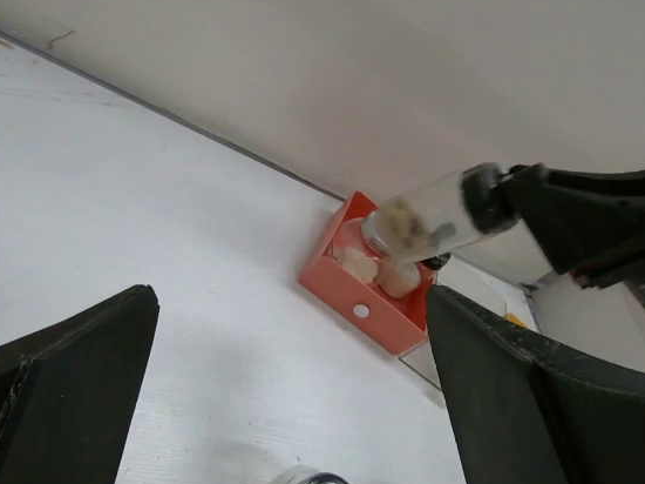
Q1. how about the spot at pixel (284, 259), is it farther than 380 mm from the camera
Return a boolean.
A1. True

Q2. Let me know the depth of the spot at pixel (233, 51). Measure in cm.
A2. 63.0 cm

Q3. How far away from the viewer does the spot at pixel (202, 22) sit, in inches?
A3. 23.6 in

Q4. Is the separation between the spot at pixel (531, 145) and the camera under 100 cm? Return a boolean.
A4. True

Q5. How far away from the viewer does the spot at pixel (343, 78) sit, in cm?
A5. 66.7 cm

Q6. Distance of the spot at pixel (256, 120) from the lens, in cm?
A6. 71.3 cm

